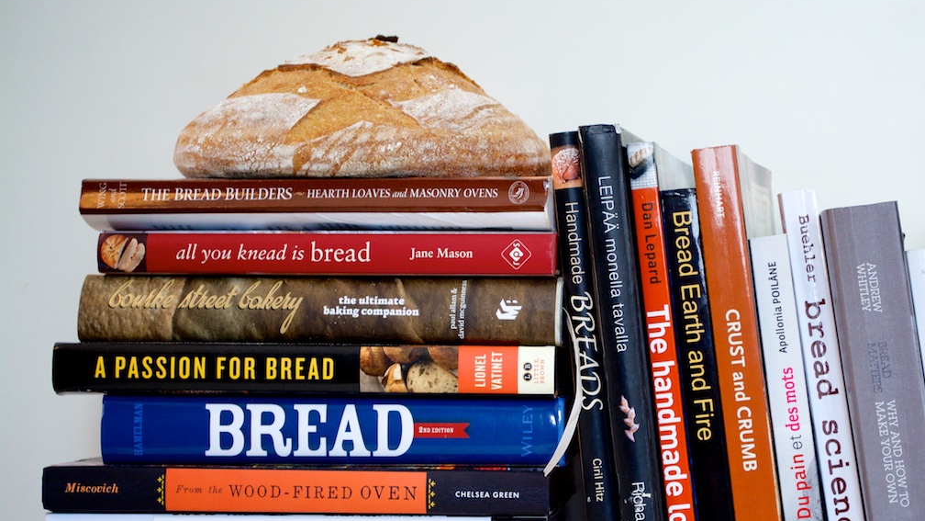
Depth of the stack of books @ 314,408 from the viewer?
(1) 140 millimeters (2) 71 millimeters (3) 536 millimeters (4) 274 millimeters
(3)
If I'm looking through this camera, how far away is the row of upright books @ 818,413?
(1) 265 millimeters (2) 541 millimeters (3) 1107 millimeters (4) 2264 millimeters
(2)
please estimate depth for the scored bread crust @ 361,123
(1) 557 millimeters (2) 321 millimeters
(1)
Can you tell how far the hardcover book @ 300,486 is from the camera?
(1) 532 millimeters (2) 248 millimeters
(1)
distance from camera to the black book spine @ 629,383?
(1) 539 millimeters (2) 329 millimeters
(1)
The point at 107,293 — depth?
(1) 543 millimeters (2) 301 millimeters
(1)
